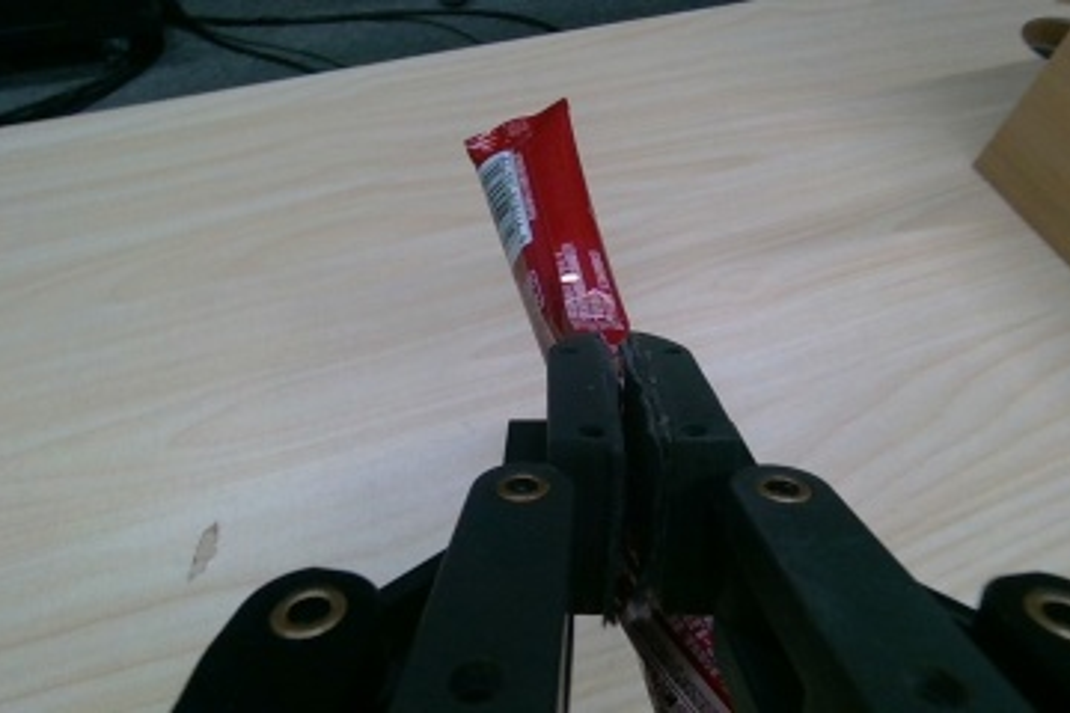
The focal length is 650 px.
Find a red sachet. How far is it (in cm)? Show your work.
Position in the image: (524, 158)
Endpoints: (502, 249), (593, 223)
Size in pixels = √((593 - 502)² + (249 - 223)²) = 95 px
True size ≈ 1.9 cm
Distance = focal length · true size / size in pixels = 650 · 1.9 / 95 = 13.0 cm
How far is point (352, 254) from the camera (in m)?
0.248
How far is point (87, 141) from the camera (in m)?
0.280
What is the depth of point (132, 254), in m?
0.246
